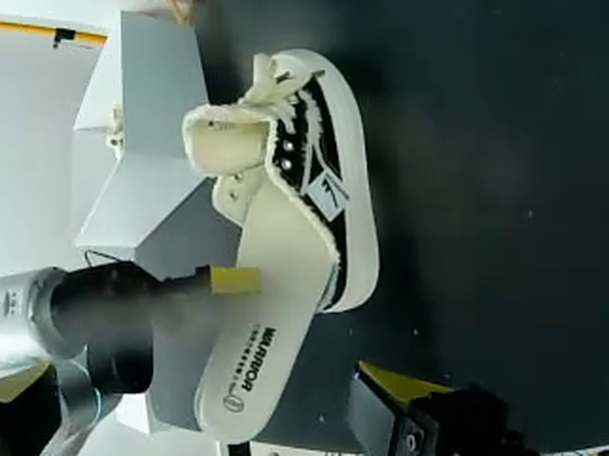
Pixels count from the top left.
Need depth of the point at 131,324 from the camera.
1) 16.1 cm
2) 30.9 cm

2

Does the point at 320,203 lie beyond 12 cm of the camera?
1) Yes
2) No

1

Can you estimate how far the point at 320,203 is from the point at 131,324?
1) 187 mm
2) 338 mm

1

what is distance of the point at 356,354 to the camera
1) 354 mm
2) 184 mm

1

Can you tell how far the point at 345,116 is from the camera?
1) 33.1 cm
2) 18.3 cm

1

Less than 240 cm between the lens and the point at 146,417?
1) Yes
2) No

1

